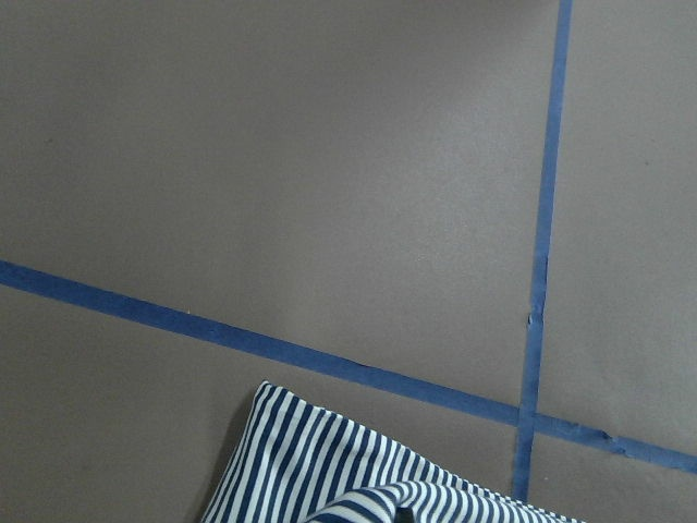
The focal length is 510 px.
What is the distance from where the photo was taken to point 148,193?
0.244 meters

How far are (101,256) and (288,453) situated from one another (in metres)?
0.122

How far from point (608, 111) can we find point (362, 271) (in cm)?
21.4

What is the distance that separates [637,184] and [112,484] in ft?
1.122

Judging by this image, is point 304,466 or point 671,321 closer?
point 304,466

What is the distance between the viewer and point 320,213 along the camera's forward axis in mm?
266

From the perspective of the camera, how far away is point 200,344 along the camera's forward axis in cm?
23.2

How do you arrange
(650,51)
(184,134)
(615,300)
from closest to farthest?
(184,134)
(615,300)
(650,51)

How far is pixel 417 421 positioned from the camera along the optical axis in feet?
0.816

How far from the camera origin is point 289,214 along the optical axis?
0.855 ft

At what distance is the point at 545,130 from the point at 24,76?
0.292 metres

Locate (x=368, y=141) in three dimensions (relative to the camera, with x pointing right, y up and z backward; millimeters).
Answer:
(11, 69, -285)

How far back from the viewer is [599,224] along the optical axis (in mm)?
313

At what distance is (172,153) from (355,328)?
0.415 ft

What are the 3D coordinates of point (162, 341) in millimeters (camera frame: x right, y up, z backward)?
(-84, -35, -228)

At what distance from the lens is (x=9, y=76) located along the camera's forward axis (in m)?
0.241

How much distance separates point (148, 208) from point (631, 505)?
0.290 m

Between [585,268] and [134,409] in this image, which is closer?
[134,409]

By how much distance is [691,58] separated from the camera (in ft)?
1.248

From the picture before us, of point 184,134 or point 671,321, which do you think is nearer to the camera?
point 184,134

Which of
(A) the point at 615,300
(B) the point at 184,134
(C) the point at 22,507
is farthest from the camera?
(A) the point at 615,300

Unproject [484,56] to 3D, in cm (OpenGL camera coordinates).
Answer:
(8.7, 13.4, -32.5)

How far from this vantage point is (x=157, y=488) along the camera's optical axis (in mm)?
212
